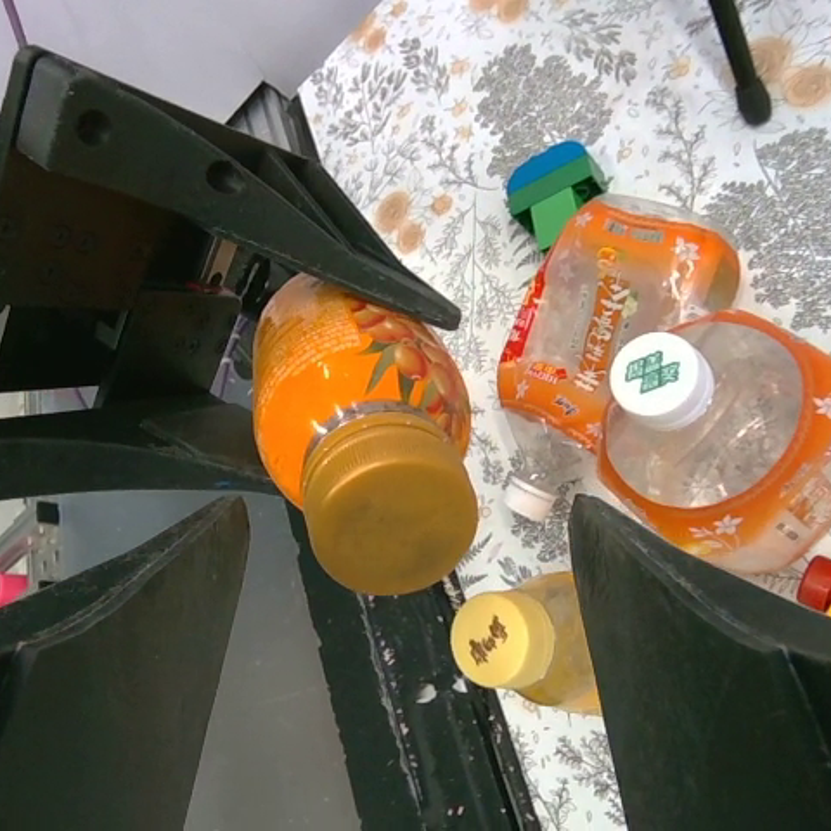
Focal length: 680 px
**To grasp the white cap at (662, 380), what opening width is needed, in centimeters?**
3.4 centimeters

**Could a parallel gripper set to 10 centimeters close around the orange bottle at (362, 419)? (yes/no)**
yes

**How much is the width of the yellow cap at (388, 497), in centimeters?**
3.7 centimeters

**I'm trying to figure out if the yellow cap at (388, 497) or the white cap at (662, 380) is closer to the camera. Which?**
the yellow cap

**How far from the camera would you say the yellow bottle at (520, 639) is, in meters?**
0.208 meters

